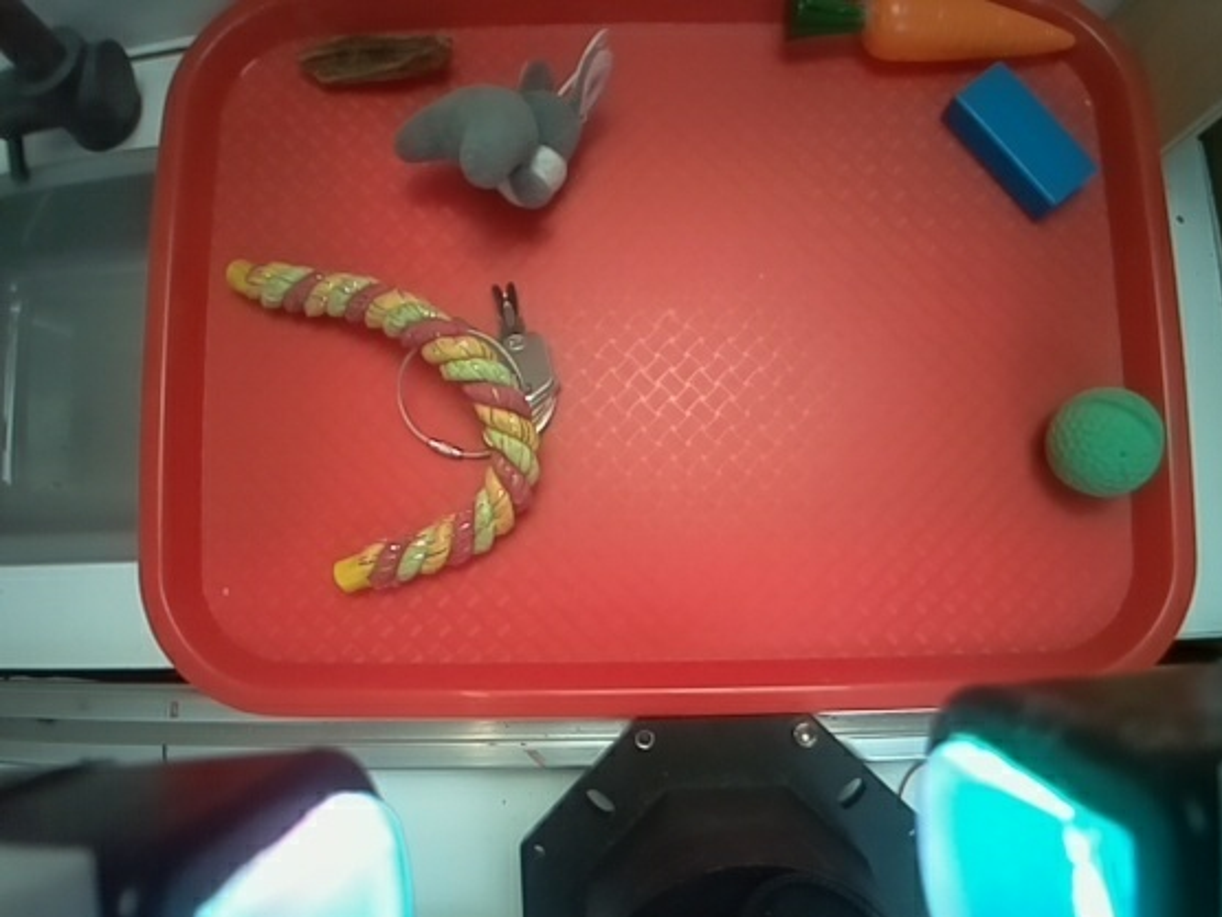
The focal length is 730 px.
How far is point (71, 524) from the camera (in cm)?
29.1
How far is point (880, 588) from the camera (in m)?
0.29
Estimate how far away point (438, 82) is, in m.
0.30
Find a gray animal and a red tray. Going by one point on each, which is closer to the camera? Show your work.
Gray animal: pixel (500, 130), depth ≈ 24.7 cm
Red tray: pixel (660, 647), depth ≈ 29.2 cm
Compare the depths: 24.7 < 29.2
Answer: gray animal
